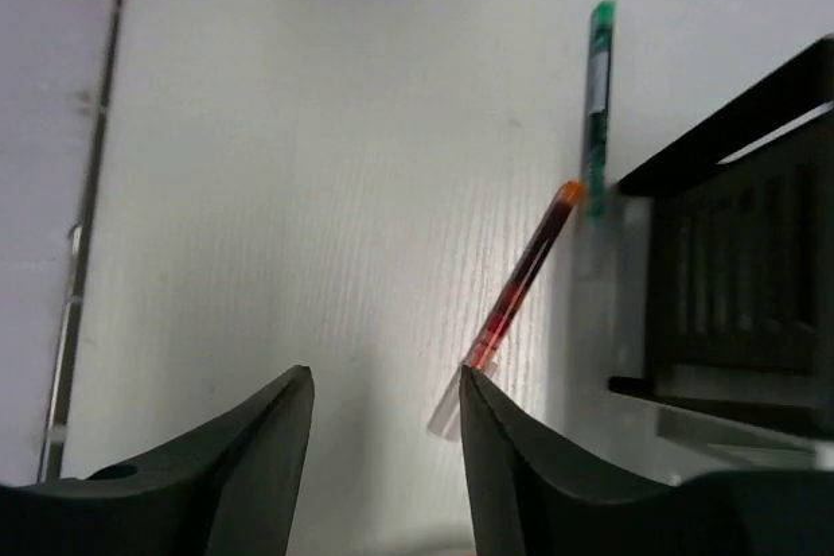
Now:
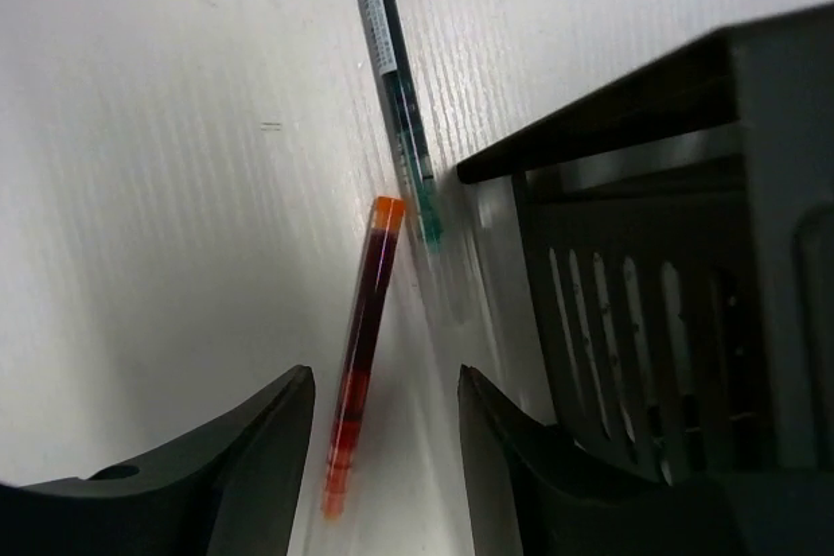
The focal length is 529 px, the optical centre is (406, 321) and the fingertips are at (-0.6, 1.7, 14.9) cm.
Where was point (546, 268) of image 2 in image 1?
[670, 235]
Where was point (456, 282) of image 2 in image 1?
[600, 252]
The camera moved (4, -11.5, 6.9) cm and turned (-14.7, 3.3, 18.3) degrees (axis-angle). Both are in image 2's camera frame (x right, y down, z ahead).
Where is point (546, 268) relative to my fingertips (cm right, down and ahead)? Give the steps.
Same point in image 1: (670, 235)
Lens distortion: small
Without the rotation = (670, 235) rotated by (14.7, -3.3, -18.3) degrees = (592, 10)
Shift in y = 10 - 268 = -258 px
Pixels from centre = 10 - 321 = -311 px
Depth = (focal length * move down - pixels from centre * move ahead) / shift = (529 * (-11.5) - (-311) * 6.9) / (-258) = (-6083.5 - (-2145.9)) / (-258) = -3937.6 / (-258) = 15.3 cm
Right of the camera = (x - centre x) * depth / focal length = (546 - 406) * 15.3 / 529 = 4.0 cm
Down from the camera = (y - centre y) * depth / focal length = (268 - 321) * 15.3 / 529 = -1.5 cm
Offset = (right, down, depth) - fingertips = (4.0, -1.5, 15.3) - (-0.6, 1.7, 14.9) = (4.6, -3.2, 0.4) cm
Would the fingertips close on that exact spot? no
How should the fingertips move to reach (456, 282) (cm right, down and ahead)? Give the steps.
Same point in image 1: (600, 252)
Lens distortion: small
Without the rotation = (600, 252) rotated by (14.7, -3.3, -18.3) degrees = (525, 52)
Shift in y = 52 - 282 = -230 px
Pixels from centre = 52 - 321 = -269 px
Depth = (focal length * move down - pixels from centre * move ahead) / shift = (529 * (-11.5) - (-269) * 6.9) / (-230) = (-6083.5 - (-1856.1)) / (-230) = -4227.4 / (-230) = 18.4 cm
Right of the camera = (x - centre x) * depth / focal length = (456 - 406) * 18.4 / 529 = 1.7 cm
Down from the camera = (y - centre y) * depth / focal length = (282 - 321) * 18.4 / 529 = -1.4 cm
Offset = (right, down, depth) - fingertips = (1.7, -1.4, 18.4) - (-0.6, 1.7, 14.9) = (2.3, -3.1, 3.5) cm
Would the fingertips close on that exact spot? no
